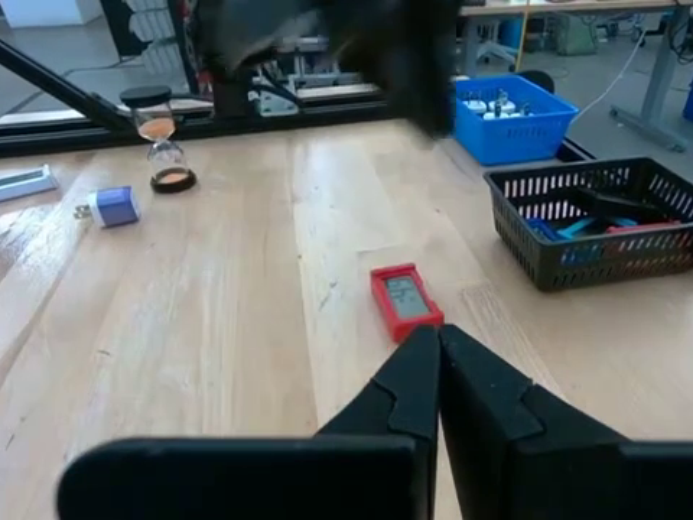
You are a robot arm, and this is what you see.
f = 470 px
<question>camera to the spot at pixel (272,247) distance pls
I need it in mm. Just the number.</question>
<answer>407</answer>
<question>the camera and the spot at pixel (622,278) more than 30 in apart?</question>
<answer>no</answer>
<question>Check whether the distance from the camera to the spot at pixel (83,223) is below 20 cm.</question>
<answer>no</answer>
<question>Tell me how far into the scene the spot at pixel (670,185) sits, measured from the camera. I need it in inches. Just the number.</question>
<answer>13.9</answer>
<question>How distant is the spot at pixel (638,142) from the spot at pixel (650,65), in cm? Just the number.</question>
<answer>146.7</answer>
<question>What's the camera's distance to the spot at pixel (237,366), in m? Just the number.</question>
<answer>0.300</answer>
